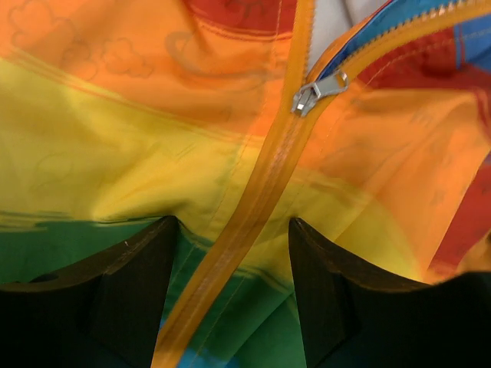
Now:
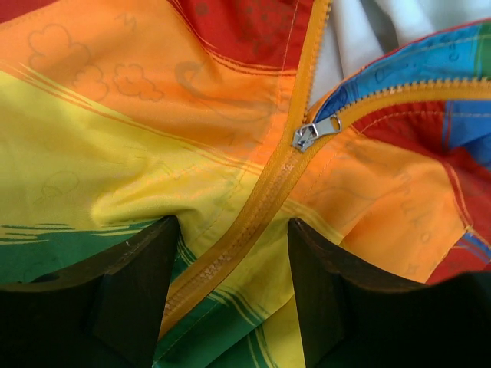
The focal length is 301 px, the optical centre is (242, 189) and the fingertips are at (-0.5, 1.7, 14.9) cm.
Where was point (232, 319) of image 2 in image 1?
[264, 290]
